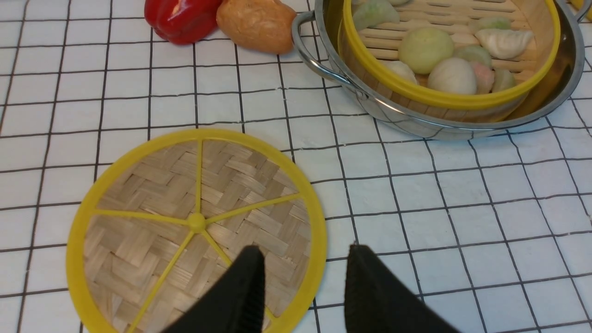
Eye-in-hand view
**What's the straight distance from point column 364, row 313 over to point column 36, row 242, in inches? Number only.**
14.1

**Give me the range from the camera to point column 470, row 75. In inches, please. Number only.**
15.5

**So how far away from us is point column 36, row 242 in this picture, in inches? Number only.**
14.2

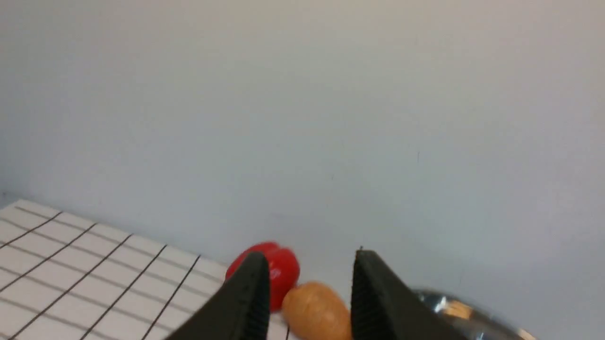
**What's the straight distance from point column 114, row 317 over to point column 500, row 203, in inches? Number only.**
19.4

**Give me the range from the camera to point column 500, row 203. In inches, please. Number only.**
22.9

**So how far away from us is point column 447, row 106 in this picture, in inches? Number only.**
21.3

